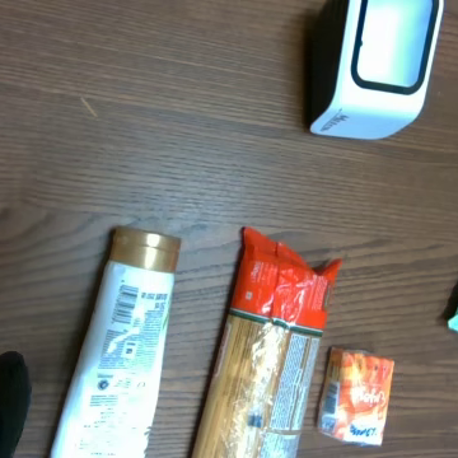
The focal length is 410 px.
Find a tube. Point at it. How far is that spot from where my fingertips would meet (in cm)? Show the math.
Where the fingertips would meet: pixel (238, 377), depth: about 9.5 cm
Tube: pixel (108, 411), depth: about 28.5 cm
Ahead = object depth - fingertip depth = 28.5 - 9.5 = 19.0 cm
Right of the fingertips: about -9.2 cm
Down from the fingertips: about 9.2 cm
Straight-line distance = sqrt(ahead^2 + right^2 + down^2) = sqrt(19.0^2 + (-9.2)^2 + 9.2^2) = 23.0 cm
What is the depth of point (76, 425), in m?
0.279
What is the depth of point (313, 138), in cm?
38.8
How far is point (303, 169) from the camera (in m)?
0.382
